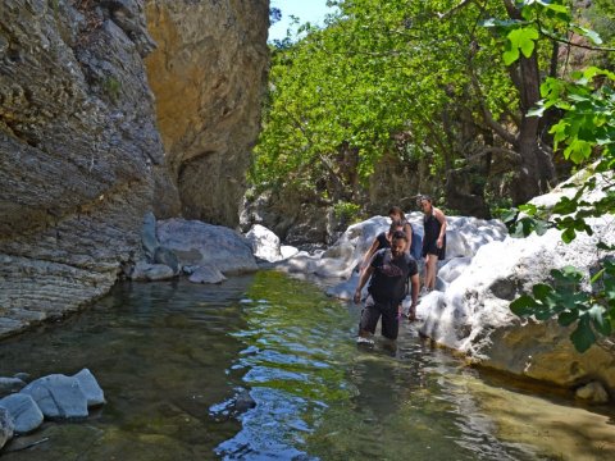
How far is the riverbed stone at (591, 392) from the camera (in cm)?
637.5
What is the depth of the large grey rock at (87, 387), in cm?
496.5
